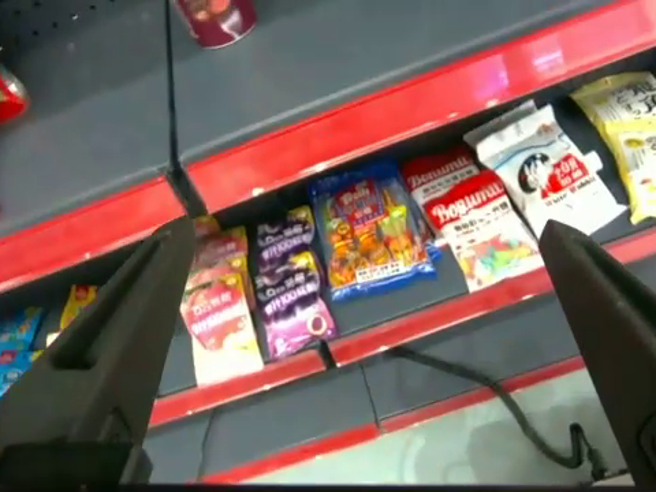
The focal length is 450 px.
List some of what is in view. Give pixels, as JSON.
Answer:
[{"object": "black cable", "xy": [517, 414]}]

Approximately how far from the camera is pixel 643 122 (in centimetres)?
70.9

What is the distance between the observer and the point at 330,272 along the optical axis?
706 mm

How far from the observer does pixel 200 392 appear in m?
0.712

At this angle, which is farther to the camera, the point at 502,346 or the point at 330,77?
the point at 502,346

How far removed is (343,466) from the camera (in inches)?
41.33

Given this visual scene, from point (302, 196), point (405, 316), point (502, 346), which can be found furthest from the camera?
point (502, 346)

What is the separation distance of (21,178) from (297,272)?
1.367ft

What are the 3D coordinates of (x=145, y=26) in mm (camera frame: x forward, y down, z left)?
(495, -236, 197)

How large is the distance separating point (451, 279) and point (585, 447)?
0.610 m

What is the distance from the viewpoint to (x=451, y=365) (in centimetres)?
99.0

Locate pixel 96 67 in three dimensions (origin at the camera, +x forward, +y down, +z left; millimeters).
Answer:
(476, -185, 240)

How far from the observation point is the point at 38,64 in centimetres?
52.1

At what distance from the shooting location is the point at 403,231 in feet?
2.325

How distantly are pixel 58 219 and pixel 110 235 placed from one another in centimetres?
4.0

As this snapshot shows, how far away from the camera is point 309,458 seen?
1.028m

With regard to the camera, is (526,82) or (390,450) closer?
(526,82)

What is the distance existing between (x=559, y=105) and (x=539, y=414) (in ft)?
2.207
